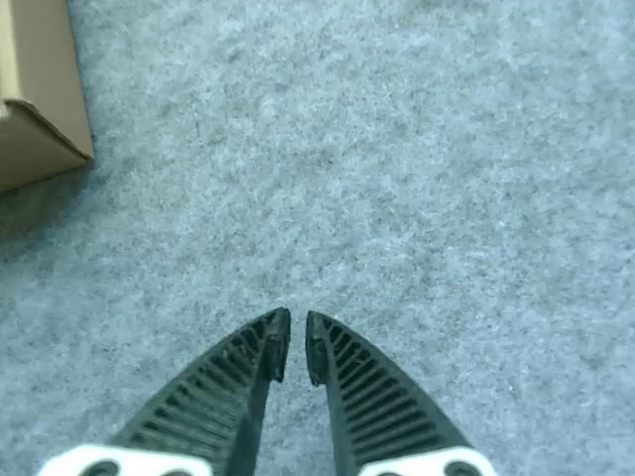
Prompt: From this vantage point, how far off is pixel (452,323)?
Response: The depth is 14.0 centimetres.

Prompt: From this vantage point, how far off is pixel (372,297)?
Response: The depth is 14.4 centimetres.

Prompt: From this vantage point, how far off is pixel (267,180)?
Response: The depth is 15.8 centimetres.

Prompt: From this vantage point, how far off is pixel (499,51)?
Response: The depth is 16.3 centimetres.

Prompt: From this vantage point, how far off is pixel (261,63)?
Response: The depth is 17.0 centimetres.

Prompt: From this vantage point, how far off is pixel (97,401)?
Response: The depth is 14.4 centimetres.

